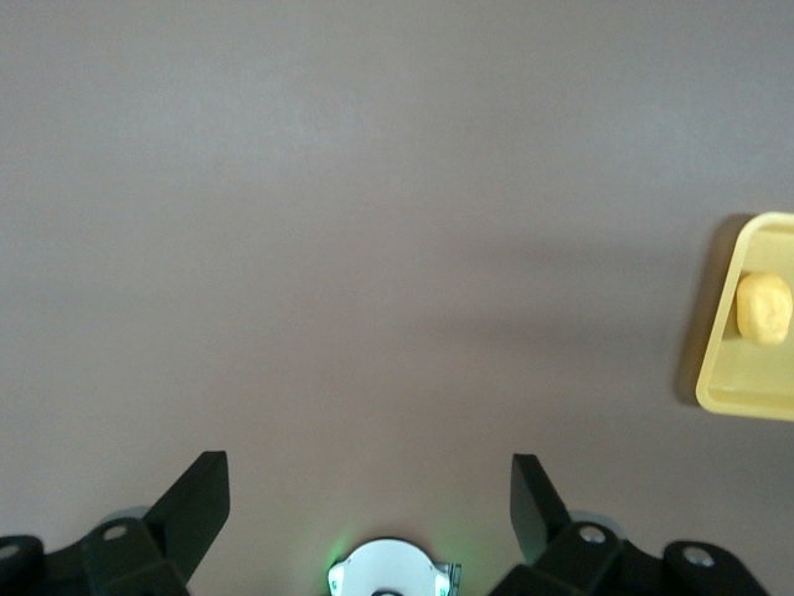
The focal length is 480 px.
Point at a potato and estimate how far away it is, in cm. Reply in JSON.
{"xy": [763, 307], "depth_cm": 56.7}
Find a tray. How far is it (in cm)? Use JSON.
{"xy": [732, 391], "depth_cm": 63.4}
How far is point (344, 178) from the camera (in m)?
0.579
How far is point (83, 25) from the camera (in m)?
0.546
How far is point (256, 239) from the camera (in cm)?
60.2
